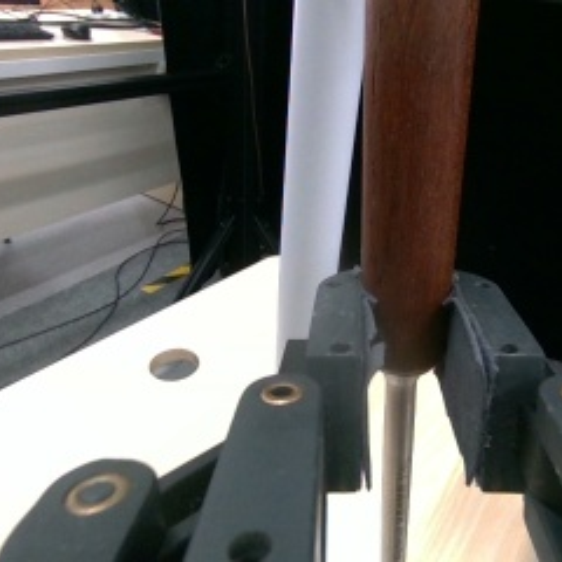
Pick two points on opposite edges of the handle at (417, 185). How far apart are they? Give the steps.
True size: about 1.7 cm
Edges: (364, 184), (460, 187)
Apparent size = sqrt((460 - 364)^2 + (187 - 184)^2) = 96 px
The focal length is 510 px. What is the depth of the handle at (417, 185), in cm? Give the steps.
Distance = focal length * true size / apparent size = 510 * 1.7 / 96 = 9.0 cm
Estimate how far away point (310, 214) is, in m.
0.157
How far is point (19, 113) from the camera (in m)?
0.961
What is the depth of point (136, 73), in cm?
153.7
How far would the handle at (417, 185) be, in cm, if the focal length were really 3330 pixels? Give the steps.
Distance = focal length * true size / apparent size = 3330 * 1.7 / 96 = 59.0 cm
